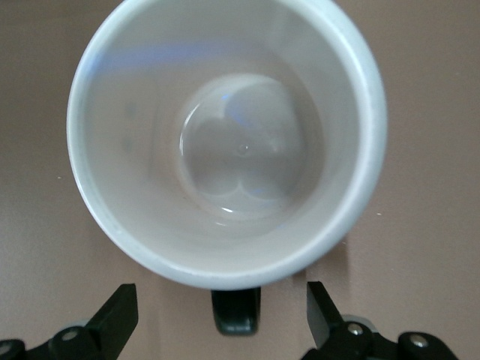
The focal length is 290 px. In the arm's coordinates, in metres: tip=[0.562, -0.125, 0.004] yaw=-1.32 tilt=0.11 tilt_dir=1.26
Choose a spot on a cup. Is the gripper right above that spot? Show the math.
Cup: at (227, 119)
Where the gripper would land: (225, 279)
Offset right in the picture ≈ 0.003 m
Offset up in the picture ≈ 0.095 m
Picture right, in the arm's axes = (cos(yaw), sin(yaw)) = (cos(-1.32), sin(-1.32)) = (0.248, -0.969)
Picture up, in the arm's axes = (-sin(yaw), cos(yaw)) = (0.969, 0.248)
Move = offset right × picture right + offset up × picture up = 0.003 × (0.248, -0.969) + 0.095 × (0.969, 0.248) = (0.093, 0.021) m
Target = tip + move = (0.562, -0.125) + (0.093, 0.021) = (0.655, -0.104) m
Length of the move = √(0.093² + 0.021²) = 0.095 m
Lined up (within 0.02 m)? 0.095 ≥ 0.02, so no
